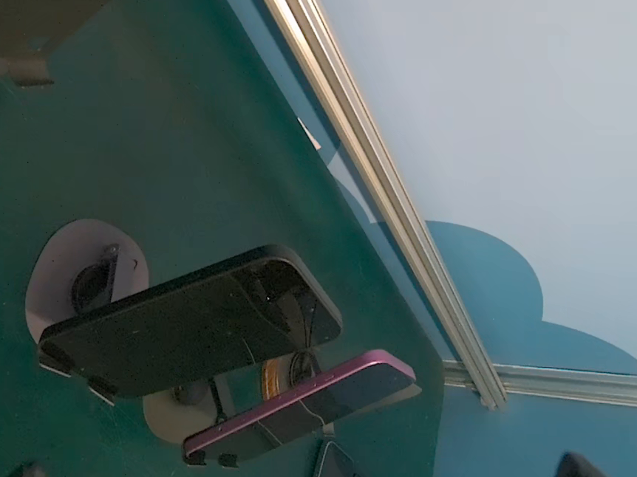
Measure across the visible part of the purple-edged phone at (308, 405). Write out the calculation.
Real size ≈ 15.0 cm
Edge pixels: (183, 456), (408, 366)
Size in pixels = √((408 - 183)² + (456 - 366)²) = 242 px
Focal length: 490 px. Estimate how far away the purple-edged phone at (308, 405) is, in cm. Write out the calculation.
Distance = focal length × real size / size in pixels = 490 × 15.0 / 242 = 30.4 cm
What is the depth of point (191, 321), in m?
0.235
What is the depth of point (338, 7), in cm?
43.5
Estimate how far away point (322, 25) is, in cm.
41.5
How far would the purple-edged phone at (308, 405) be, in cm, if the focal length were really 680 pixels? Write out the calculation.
Distance = focal length × real size / size in pixels = 680 × 15.0 / 242 = 42.1 cm
